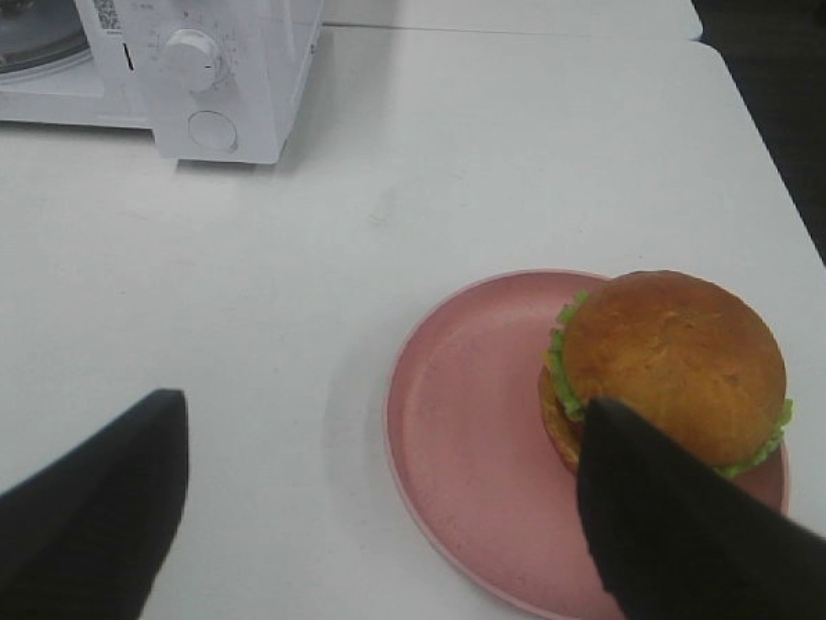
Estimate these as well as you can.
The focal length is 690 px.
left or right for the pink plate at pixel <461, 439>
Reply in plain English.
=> Relative to the gripper, the pink plate at pixel <461, 439> is on the right.
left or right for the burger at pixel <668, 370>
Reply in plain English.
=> Relative to the gripper, the burger at pixel <668, 370> is on the right.
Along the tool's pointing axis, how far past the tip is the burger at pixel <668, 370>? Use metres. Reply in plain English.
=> The burger at pixel <668, 370> lies ahead of the gripper tips, along the gripper axis, by 0.145 m.
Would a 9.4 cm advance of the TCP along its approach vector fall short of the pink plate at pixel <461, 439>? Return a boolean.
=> True
